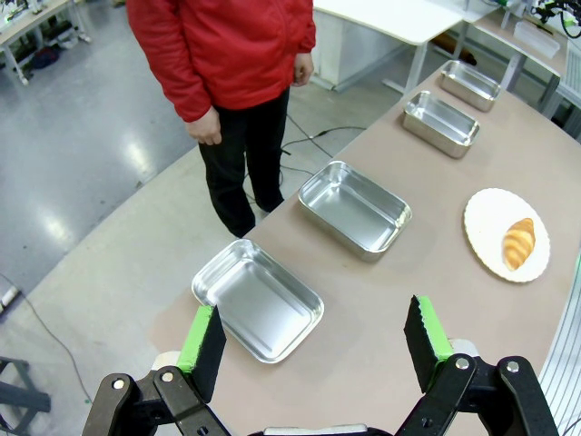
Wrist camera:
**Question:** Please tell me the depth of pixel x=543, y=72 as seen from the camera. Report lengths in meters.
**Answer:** 2.479 meters

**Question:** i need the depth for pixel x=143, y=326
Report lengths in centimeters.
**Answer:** 136.8 centimeters

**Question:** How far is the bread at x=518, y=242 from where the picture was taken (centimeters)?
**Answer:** 53.3 centimeters

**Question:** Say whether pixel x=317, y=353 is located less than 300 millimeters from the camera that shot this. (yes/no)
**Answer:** No

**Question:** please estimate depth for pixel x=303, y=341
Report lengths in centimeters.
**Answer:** 48.9 centimeters

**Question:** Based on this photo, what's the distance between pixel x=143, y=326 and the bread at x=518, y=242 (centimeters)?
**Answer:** 146.4 centimeters

